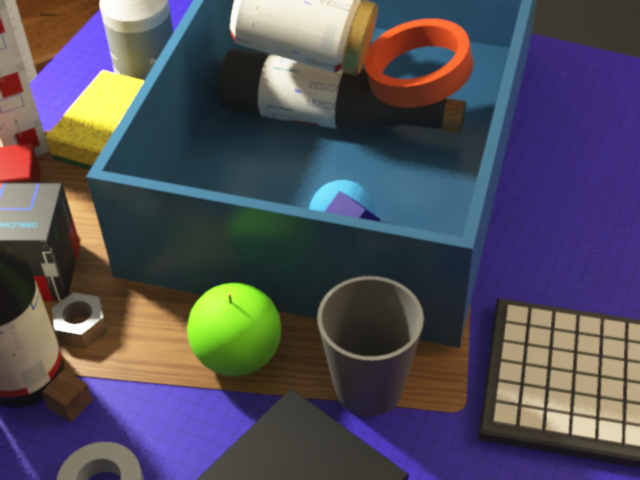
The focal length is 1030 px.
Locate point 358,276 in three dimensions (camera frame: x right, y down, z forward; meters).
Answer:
(0.030, 0.028, 0.792)

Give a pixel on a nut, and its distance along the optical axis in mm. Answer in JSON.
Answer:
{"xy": [74, 311], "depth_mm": 846}

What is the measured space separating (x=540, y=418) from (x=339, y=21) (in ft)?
1.207

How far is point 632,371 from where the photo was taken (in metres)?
0.785

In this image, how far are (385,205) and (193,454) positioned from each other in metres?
0.292

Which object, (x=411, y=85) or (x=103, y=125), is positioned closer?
(x=411, y=85)

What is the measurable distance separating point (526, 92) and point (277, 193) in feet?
0.928

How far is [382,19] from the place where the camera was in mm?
1092

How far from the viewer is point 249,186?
37.29 inches

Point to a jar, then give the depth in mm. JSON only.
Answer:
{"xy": [308, 30], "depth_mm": 879}

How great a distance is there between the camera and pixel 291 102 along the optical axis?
96.5 centimetres

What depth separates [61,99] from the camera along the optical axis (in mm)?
1043

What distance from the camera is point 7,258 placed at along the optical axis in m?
0.717

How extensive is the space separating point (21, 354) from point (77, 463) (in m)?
0.089

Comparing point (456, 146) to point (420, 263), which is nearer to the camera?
point (420, 263)

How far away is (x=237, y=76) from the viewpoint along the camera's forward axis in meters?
0.972

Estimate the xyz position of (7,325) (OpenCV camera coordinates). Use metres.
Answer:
(-0.220, 0.060, 0.726)

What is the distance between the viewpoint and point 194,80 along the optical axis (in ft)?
3.153

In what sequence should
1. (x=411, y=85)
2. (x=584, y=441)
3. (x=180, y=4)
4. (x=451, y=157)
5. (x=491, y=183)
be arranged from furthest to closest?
1. (x=180, y=4)
2. (x=451, y=157)
3. (x=411, y=85)
4. (x=491, y=183)
5. (x=584, y=441)
